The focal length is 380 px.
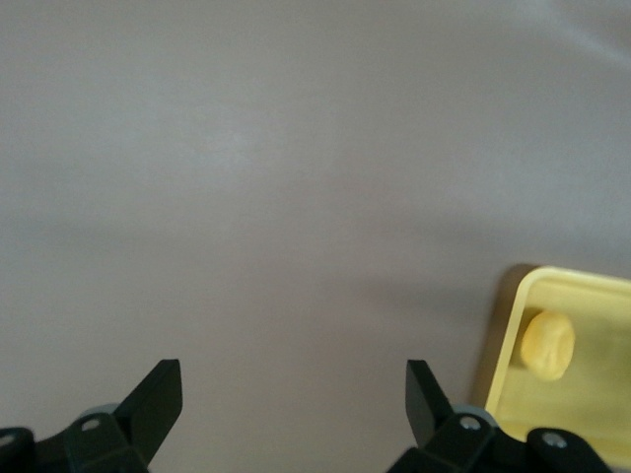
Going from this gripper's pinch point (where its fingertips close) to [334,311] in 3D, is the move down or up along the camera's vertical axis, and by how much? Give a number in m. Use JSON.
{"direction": "down", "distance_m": 0.037}

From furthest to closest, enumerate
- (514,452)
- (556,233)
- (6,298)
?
(6,298), (556,233), (514,452)

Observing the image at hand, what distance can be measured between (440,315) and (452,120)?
0.259 m

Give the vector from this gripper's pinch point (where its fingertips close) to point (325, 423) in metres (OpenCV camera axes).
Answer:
(0.021, 0.205, 0.393)

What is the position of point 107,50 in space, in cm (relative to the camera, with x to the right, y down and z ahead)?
(-28.0, -25.3, 50.4)

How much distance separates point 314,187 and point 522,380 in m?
0.393

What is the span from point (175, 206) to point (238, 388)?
27.8 centimetres

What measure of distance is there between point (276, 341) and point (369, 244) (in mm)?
190

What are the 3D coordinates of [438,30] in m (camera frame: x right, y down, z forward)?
(0.149, -0.263, 0.473)

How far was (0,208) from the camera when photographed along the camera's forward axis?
547 millimetres

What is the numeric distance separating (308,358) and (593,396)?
1.305 feet

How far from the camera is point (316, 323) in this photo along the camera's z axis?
537 millimetres

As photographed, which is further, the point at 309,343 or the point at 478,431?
the point at 309,343

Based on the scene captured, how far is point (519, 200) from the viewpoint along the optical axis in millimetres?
495

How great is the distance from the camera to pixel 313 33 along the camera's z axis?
1.586 feet

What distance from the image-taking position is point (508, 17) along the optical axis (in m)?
0.466

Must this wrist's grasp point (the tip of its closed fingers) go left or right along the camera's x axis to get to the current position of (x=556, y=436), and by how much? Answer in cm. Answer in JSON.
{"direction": "right", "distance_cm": 7.0}

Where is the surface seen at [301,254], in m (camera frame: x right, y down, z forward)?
(-0.024, 0.019, 0.525)

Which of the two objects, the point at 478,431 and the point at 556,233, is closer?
the point at 478,431

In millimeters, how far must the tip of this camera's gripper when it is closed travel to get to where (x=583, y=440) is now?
104

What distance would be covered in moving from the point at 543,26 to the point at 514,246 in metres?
0.275

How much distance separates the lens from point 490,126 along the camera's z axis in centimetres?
48.5

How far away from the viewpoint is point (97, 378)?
1.881 feet

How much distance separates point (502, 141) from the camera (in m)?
0.486

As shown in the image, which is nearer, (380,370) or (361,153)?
(361,153)

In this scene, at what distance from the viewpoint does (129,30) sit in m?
0.498

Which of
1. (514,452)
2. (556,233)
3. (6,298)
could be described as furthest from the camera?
(6,298)
